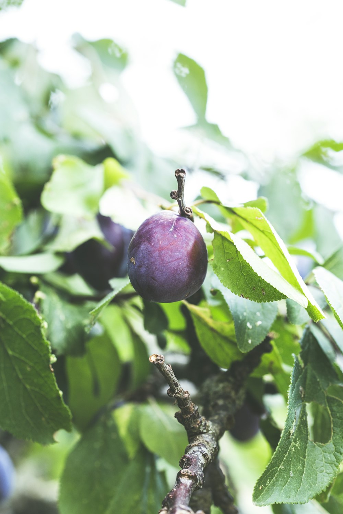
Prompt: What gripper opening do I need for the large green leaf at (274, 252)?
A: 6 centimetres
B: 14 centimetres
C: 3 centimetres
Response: C: 3 centimetres

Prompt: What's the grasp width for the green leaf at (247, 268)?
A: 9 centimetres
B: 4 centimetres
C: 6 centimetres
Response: B: 4 centimetres

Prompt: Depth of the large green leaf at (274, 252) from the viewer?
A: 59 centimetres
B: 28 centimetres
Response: B: 28 centimetres

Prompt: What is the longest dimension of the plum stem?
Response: 2 centimetres

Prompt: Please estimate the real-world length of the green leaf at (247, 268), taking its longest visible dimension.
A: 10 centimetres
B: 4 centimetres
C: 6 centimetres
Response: C: 6 centimetres

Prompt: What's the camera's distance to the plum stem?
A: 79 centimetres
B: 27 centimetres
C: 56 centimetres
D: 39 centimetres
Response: B: 27 centimetres

